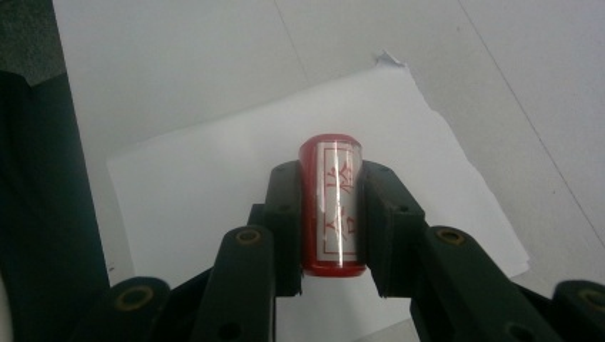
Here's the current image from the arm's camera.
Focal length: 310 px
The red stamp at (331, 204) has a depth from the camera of 90 mm.
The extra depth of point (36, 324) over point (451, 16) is 31 mm.
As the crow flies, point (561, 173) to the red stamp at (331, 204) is 120 mm.
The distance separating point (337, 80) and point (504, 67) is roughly 83 mm.
